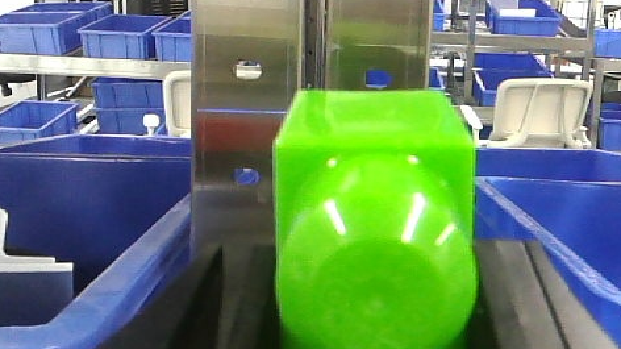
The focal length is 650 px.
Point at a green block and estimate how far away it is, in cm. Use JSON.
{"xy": [374, 210], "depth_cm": 9.0}
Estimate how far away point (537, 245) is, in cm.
10.6
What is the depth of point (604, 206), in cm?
66.0
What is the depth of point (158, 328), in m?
0.086
